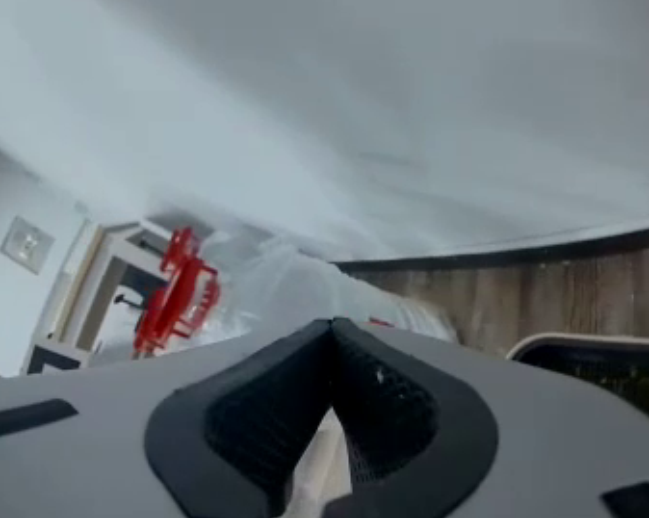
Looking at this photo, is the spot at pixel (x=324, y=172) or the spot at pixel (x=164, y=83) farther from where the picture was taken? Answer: spot at pixel (x=324, y=172)
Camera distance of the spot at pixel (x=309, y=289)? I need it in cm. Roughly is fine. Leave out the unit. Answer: 44
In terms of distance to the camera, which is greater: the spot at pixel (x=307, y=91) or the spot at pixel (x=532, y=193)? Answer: spot at pixel (x=532, y=193)
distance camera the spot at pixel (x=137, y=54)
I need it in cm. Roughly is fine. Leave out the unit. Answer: 26
